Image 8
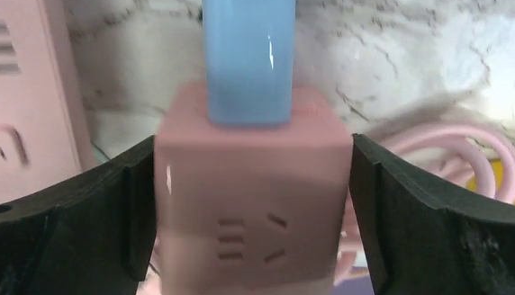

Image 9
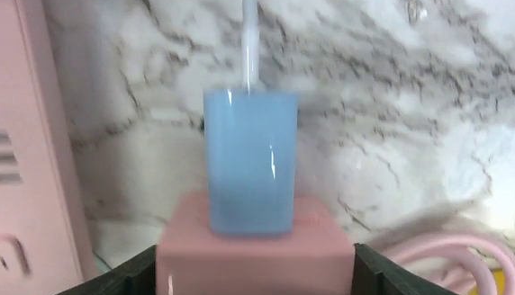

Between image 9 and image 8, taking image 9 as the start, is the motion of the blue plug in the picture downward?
no
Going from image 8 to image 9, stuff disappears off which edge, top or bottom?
bottom
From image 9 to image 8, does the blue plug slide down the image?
no
